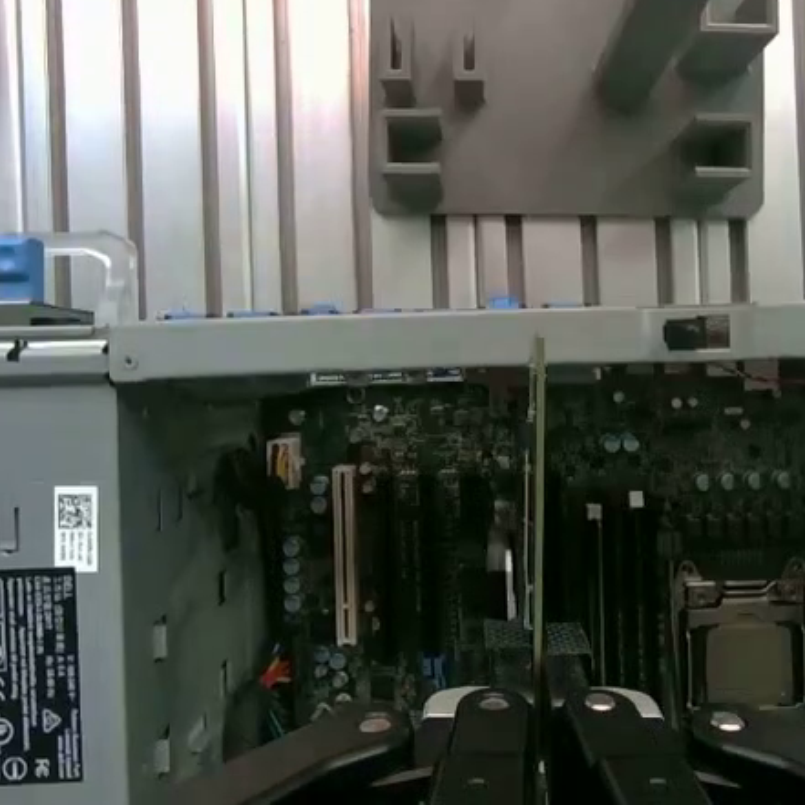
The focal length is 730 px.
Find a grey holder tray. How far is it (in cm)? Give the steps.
Pixel: (564, 70)
Opposite edges: (371, 73), (762, 73)
Size in the image = 762 − 371 = 391 px
Real size ≈ 20.4 cm
Distance from the camera = focal length × real size ÷ size in the image = 730 × 20.4 ÷ 391 = 38.1 cm
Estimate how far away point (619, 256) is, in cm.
38.3
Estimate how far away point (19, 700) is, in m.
0.21
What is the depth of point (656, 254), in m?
0.38
